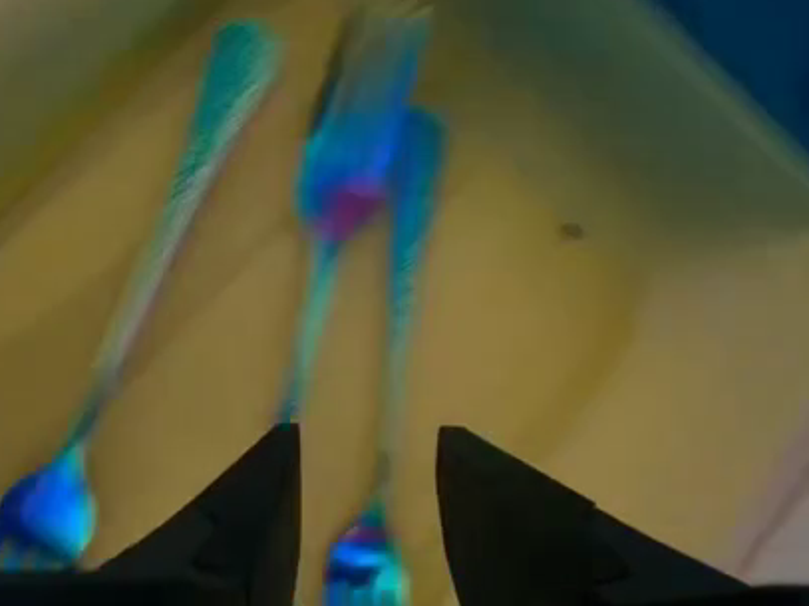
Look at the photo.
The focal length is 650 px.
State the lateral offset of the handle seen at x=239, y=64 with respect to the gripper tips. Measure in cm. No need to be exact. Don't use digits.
Left four centimetres.
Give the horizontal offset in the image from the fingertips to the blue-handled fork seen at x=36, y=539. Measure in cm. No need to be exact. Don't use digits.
Left nine centimetres.
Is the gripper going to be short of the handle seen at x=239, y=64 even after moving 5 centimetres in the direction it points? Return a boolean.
True
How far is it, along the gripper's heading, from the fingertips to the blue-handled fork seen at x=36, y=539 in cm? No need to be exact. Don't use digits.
Four centimetres.
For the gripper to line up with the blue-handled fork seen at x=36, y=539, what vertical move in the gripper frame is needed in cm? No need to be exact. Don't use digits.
Down five centimetres.
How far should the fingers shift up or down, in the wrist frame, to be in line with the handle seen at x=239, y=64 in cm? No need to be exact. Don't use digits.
Up seven centimetres.
